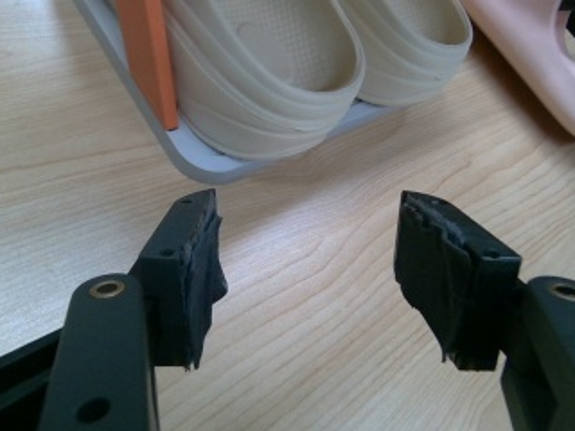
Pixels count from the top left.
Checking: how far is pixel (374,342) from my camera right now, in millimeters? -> 199 millimeters
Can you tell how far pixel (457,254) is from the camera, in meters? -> 0.079 meters
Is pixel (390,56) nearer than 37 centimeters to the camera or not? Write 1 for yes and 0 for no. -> 1
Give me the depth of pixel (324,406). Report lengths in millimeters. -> 175 millimeters
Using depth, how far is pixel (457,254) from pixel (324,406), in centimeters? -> 12.5 centimeters
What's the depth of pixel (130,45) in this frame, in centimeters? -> 17.8 centimeters
